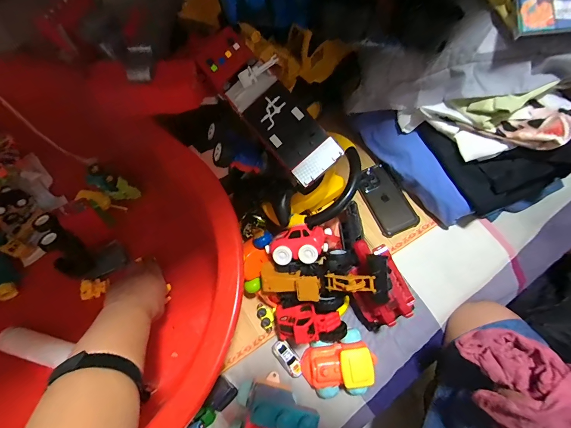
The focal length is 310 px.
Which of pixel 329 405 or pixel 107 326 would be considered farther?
pixel 329 405

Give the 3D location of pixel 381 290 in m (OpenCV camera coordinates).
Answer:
(0.140, 0.112, 0.454)

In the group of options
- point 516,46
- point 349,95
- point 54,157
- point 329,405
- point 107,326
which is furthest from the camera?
point 54,157

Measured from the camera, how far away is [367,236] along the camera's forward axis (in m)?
0.586

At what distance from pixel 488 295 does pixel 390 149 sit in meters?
0.358

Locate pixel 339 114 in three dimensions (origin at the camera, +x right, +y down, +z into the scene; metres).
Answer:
(0.111, -0.205, 0.639)

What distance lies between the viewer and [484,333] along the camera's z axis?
42.9 cm

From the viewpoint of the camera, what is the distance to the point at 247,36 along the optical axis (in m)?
0.505

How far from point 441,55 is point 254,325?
54.2cm

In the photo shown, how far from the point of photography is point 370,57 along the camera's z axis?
0.537 meters

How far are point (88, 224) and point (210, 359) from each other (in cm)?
38.6

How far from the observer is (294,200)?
0.544 m

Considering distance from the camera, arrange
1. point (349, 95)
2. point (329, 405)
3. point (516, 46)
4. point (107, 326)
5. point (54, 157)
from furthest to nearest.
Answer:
point (54, 157) → point (349, 95) → point (329, 405) → point (516, 46) → point (107, 326)

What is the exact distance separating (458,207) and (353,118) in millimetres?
260

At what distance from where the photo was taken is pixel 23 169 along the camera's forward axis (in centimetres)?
66.1

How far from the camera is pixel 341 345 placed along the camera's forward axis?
20.11 inches

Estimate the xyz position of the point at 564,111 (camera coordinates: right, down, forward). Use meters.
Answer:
(0.425, -0.156, 0.473)

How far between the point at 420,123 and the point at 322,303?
357 millimetres

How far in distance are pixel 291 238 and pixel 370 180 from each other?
243mm

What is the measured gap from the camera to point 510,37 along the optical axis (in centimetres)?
43.6

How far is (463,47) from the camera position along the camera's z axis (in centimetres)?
48.2

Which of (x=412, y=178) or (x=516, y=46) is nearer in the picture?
(x=516, y=46)

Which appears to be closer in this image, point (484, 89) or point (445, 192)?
point (484, 89)
